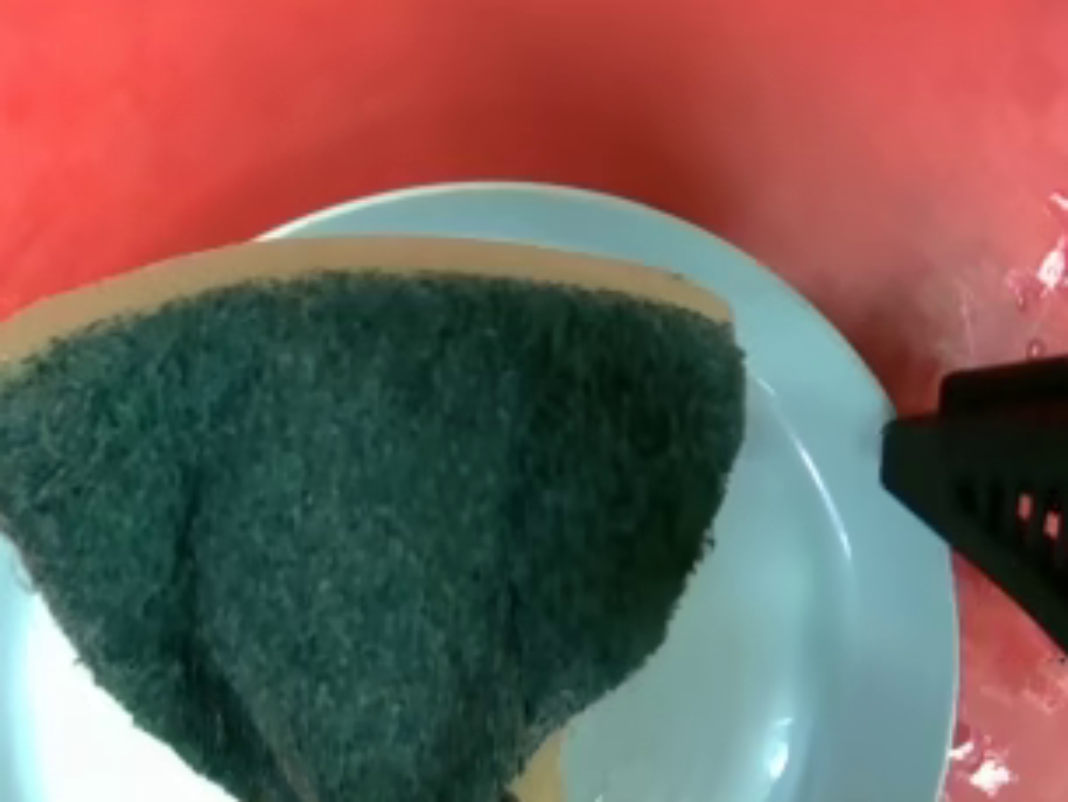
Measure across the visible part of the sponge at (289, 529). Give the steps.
True size ≈ 4.1 cm
Opposite edges: (137, 719), (515, 250)
Apparent size = √((515 - 137)² + (719 - 250)²) = 602 px
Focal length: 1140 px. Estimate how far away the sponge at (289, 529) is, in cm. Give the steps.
Distance from the camera = focal length · true size / apparent size = 1140 · 4.1 / 602 = 7.8 cm
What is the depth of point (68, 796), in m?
0.20
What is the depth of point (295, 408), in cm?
7.4
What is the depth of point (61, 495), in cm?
7.4
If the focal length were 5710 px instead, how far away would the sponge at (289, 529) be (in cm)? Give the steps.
Distance from the camera = focal length · true size / apparent size = 5710 · 4.1 / 602 = 38.9 cm
